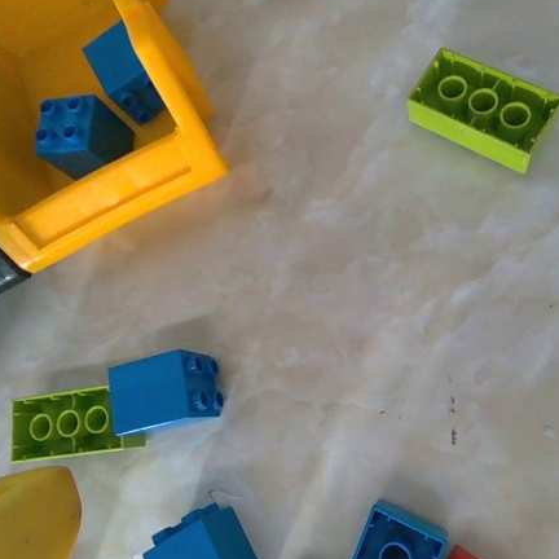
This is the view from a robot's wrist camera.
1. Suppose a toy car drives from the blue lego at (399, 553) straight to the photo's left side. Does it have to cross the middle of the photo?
yes
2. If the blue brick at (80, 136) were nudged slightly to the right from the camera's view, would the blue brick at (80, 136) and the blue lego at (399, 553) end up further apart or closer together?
closer together
